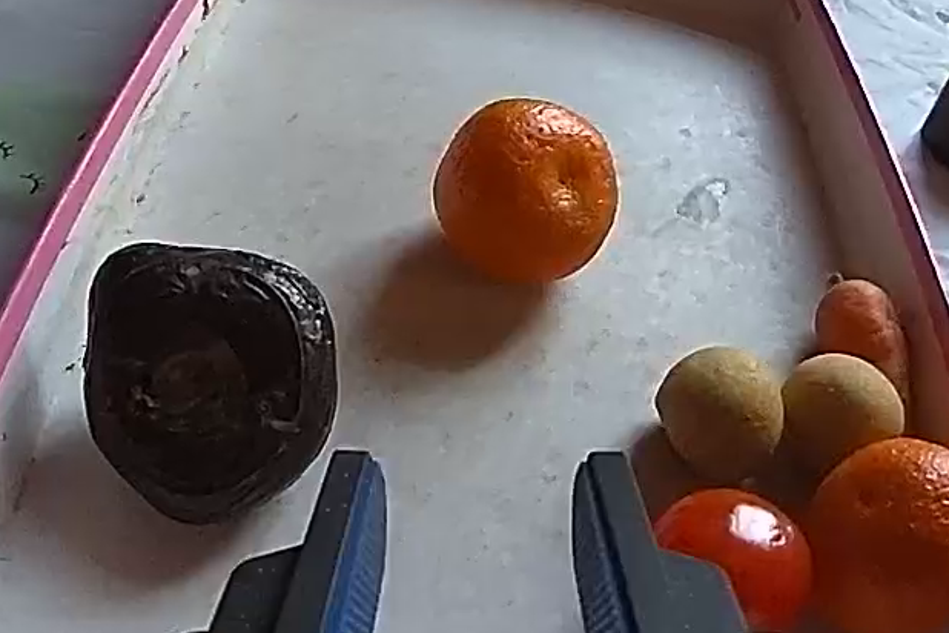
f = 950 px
<question>Horizontally speaking, is the small yellow-brown fruit at pixel (714, 406) between the dark wrinkled fruit at pixel (211, 351) and the right edge of the image? Answer in JSON.</question>
<answer>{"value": "yes"}</answer>
<question>Would a robot be mistaken if it reported that the small yellow-brown fruit at pixel (714, 406) appears right of the dark wrinkled fruit at pixel (211, 351) in the camera image? Answer in JSON.</question>
<answer>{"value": "no"}</answer>
